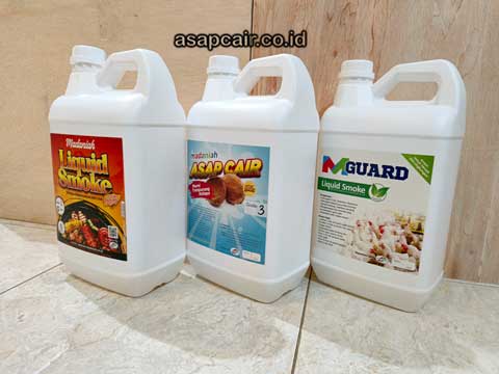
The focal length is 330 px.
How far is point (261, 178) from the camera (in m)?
0.440
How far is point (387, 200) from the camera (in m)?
0.433
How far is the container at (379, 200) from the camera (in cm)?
49.5
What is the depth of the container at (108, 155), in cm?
49.8
